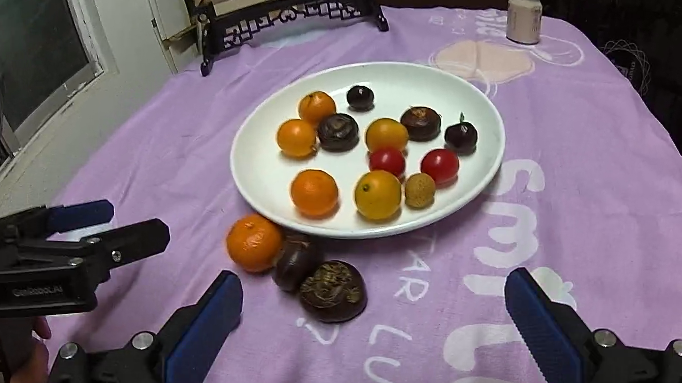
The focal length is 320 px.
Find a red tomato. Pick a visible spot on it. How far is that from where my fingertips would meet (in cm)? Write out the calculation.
Where the fingertips would meet: at (379, 269), depth ≈ 12.9 cm
Red tomato: at (438, 163), depth ≈ 24.7 cm
Ahead = object depth - fingertip depth = 24.7 - 12.9 = 11.8 cm
Right of the fingertips ≈ 4.8 cm
Down from the fingertips ≈ -5.2 cm
Total distance = √(ahead² + right² + down²) = √(11.8² + 4.8² + (-5.2)²) = 13.8 cm
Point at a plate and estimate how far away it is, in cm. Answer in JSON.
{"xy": [264, 174], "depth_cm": 28.6}
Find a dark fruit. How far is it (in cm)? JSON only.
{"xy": [421, 121], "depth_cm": 29.7}
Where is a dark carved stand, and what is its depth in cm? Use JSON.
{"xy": [353, 0], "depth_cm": 59.9}
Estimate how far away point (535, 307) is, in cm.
8.6
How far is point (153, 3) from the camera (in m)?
1.048
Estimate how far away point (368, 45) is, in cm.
53.1
